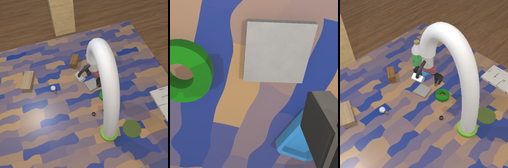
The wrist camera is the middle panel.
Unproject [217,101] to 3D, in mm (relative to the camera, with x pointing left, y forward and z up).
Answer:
(49, 252, -23)

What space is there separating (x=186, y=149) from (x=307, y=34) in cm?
24.4

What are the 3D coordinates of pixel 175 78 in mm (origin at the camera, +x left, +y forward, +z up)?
(93, 225, 6)

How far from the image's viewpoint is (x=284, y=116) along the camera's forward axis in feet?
0.90

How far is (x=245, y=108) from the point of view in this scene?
0.26 meters

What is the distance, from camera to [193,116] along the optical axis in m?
0.26

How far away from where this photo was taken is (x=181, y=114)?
261 mm

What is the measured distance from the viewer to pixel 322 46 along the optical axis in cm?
22.0

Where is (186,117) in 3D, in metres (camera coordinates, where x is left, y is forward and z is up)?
(0.093, 0.265, -0.047)

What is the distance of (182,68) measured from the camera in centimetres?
22.2

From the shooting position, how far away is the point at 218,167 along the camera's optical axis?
0.33 m

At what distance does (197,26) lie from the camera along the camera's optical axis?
197 mm

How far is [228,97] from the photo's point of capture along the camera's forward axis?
0.820 ft

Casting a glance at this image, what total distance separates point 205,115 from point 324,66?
16.3 centimetres
